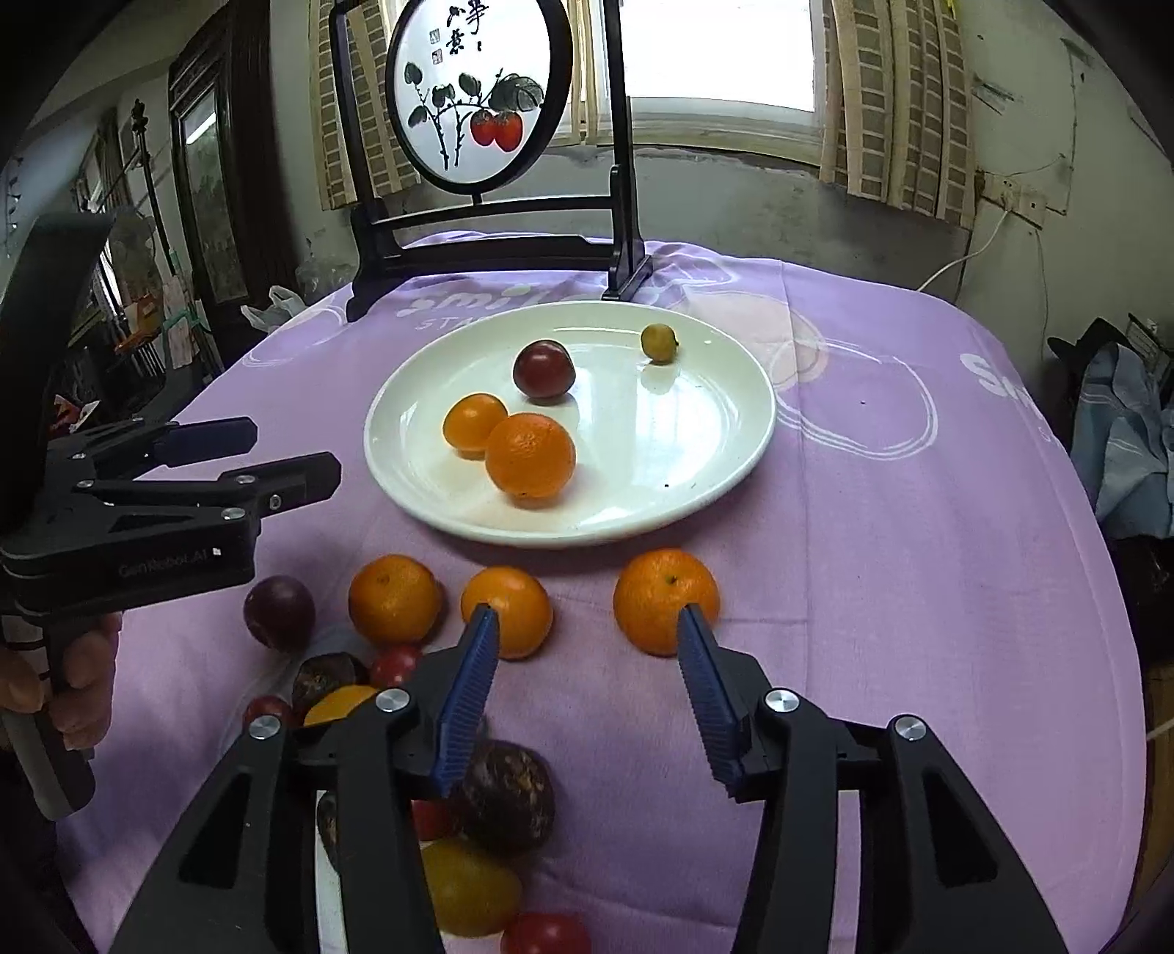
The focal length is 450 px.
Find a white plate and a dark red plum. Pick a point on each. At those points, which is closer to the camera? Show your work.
White plate: at (705, 456), depth ≈ 25.1 cm
Dark red plum: at (544, 371), depth ≈ 28.0 cm
Compare the depths: 25.1 < 28.0
Closer to the camera: white plate
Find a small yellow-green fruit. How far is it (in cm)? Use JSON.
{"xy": [659, 342], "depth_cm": 31.3}
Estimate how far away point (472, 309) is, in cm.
42.4
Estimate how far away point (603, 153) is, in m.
0.815
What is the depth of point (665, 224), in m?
0.914
